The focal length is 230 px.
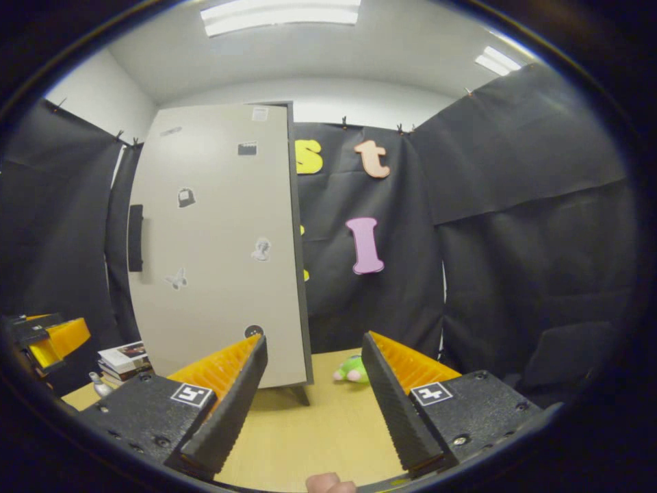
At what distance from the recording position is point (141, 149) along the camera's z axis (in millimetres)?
866

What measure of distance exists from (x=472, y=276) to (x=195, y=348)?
3.774ft

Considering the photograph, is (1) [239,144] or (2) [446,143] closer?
(1) [239,144]

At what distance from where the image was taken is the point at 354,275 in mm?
1076

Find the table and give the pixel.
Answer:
(308,438)

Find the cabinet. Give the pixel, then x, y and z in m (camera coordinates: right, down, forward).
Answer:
[220, 246], at (-0.218, 0.000, 0.405)

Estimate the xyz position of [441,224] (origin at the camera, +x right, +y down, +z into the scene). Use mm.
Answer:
(625, -136, 1094)

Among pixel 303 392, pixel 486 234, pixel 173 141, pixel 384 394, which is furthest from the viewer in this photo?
pixel 486 234

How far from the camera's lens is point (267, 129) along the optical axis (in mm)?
474

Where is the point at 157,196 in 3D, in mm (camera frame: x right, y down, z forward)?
(-362, -126, 354)

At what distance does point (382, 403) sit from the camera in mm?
88

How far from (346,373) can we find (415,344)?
673 millimetres

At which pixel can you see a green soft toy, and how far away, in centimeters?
[353,370], 60.5 centimeters

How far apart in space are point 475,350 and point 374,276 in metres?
0.756

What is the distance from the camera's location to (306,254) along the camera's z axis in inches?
41.72

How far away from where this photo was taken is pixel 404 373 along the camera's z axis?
94 millimetres

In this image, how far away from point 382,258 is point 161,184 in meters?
1.009

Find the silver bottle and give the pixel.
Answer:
[97,382]

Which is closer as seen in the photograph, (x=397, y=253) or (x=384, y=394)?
(x=384, y=394)

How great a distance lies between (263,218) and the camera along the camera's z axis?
1.472 ft

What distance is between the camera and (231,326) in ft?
1.294
